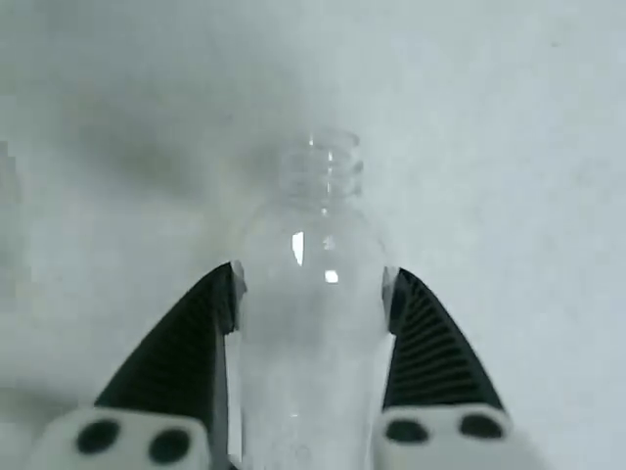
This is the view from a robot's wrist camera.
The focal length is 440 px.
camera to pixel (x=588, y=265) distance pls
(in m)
~0.145m.

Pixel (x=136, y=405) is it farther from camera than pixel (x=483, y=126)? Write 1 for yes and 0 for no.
0

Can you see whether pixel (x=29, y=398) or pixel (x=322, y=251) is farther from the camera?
Pixel (x=29, y=398).

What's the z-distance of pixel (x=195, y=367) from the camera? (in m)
~0.093m.

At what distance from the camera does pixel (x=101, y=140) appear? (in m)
~0.136m.

